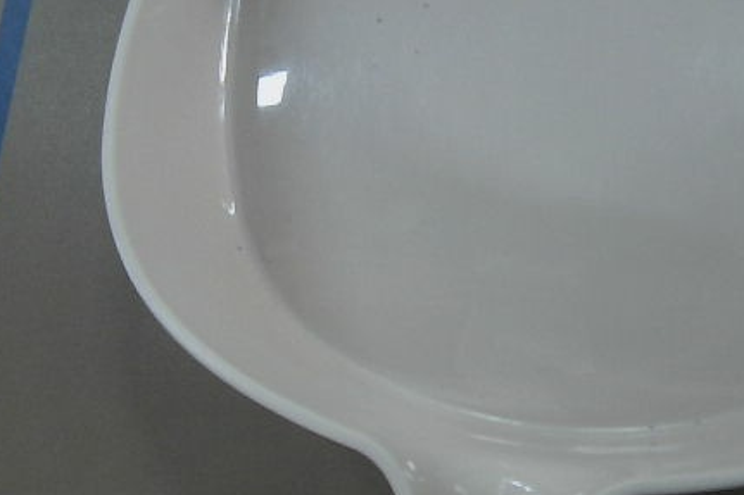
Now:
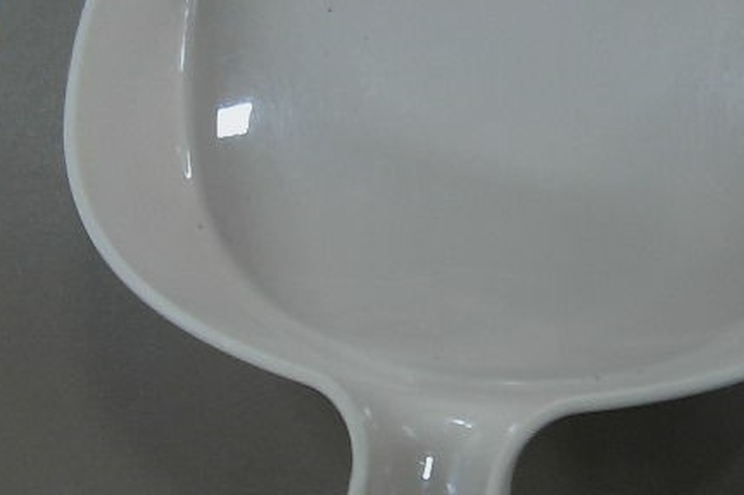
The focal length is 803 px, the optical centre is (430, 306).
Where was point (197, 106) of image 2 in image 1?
[238, 118]
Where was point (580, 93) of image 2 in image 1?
[643, 120]
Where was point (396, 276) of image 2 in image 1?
[442, 309]
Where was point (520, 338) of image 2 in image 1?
[571, 381]
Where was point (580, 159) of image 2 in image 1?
[641, 191]
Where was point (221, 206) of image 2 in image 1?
[261, 228]
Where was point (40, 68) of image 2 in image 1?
[75, 74]
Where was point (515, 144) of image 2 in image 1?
[571, 172]
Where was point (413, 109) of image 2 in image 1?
[464, 131]
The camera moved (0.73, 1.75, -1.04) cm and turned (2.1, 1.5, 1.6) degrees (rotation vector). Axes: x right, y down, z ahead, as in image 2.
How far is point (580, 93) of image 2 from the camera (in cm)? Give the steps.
In image 1: (643, 120)
Lens distortion: small
With the camera's turn undone = (643, 120) rotated by (-2.1, -1.5, -1.6) degrees = (614, 146)
Parallax in y = 146 - 93 = 53 px
Pixels from centre = 146 - 306 = -160 px
Depth = (focal length * move down - pixels from centre * move ahead) / parallax = (803 * 1.75 - (-160) * (-1.04)) / 53 = (1405.25 - 166.4) / 53 = 1238.85 / 53 = 23.4 cm
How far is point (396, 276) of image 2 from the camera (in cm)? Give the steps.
In image 1: (442, 309)
Lens distortion: small
With the camera's turn undone = (442, 309) rotated by (-2.1, -1.5, -1.6) degrees = (421, 338)
Parallax in y = 338 - 276 = 62 px
Pixels from centre = 338 - 306 = 32 px
Depth = (focal length * move down - pixels from centre * move ahead) / parallax = (803 * 1.75 - 32 * (-1.04)) / 62 = (1405.25 - (-33.28)) / 62 = 1438.53 / 62 = 23.2 cm
